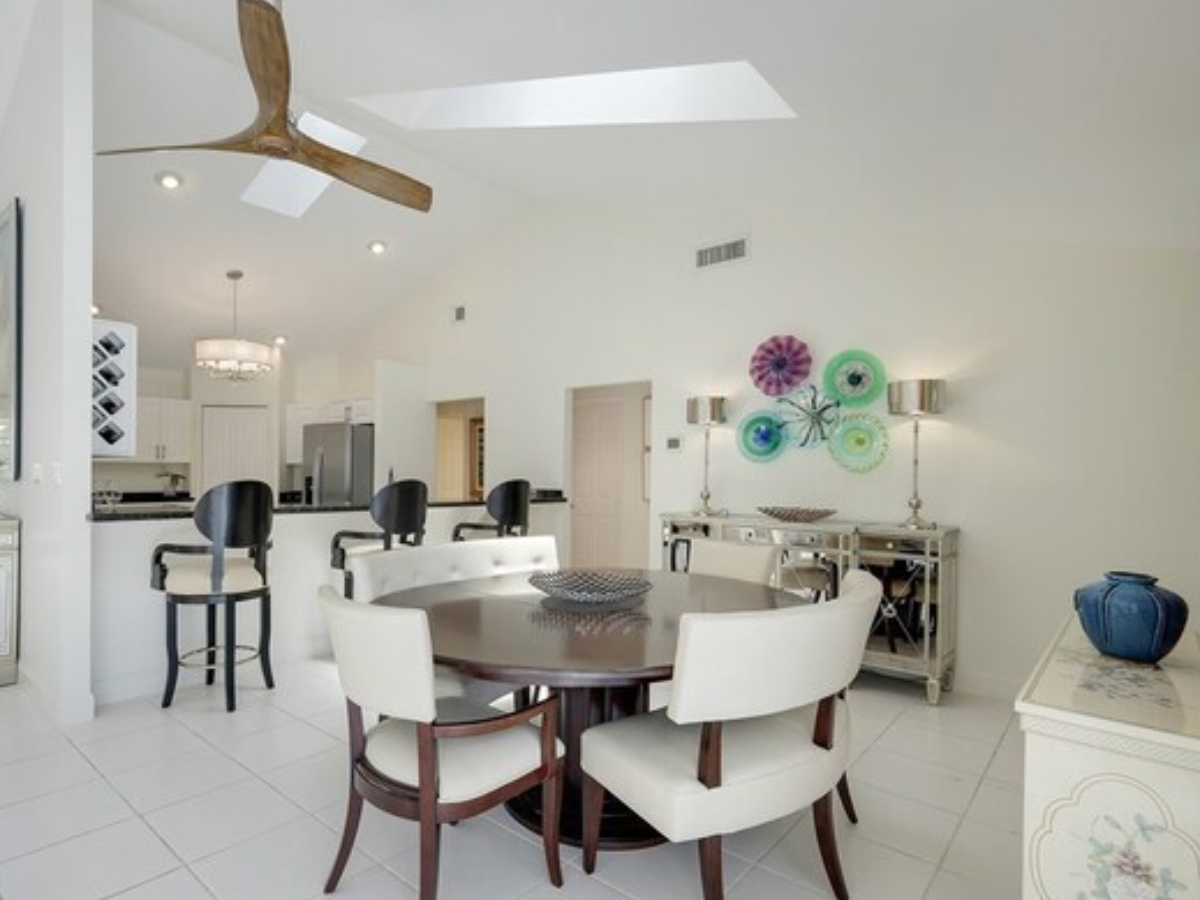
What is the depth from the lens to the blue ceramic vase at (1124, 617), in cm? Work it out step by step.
Opposite edges: (1074, 610), (1188, 610)
Physical size parallel to the image plane: about 30.2 cm
Size in pixels = 1188 - 1074 = 114 px
Focal length: about 670 px
Depth = focal length * physical size / size in pixels = 670 * 30.2 / 114 = 177.5 cm
